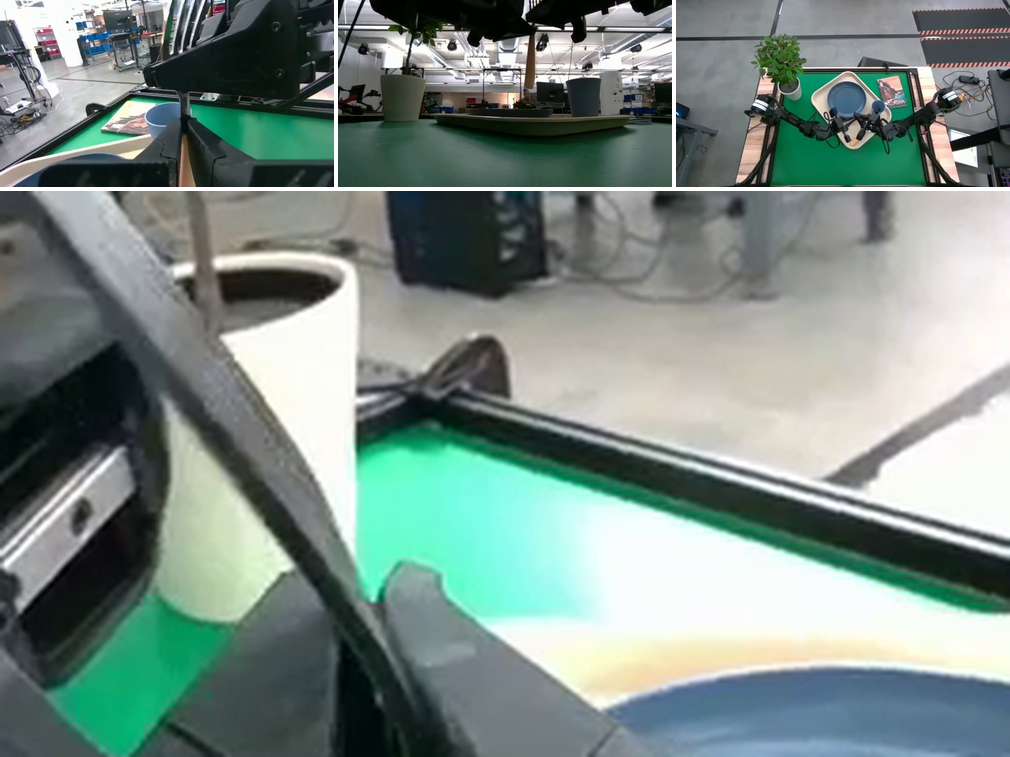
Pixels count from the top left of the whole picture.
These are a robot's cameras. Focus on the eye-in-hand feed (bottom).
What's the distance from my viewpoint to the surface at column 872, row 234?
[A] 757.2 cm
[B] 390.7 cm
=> [B] 390.7 cm
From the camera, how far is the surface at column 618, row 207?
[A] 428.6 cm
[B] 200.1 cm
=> [A] 428.6 cm
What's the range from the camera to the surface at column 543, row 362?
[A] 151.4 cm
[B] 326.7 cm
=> [B] 326.7 cm
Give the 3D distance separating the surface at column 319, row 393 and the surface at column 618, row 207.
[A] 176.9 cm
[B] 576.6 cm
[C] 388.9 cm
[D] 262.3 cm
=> [C] 388.9 cm
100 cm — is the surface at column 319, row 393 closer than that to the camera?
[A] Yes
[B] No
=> [A] Yes
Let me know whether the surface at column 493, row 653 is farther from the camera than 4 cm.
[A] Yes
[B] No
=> [A] Yes
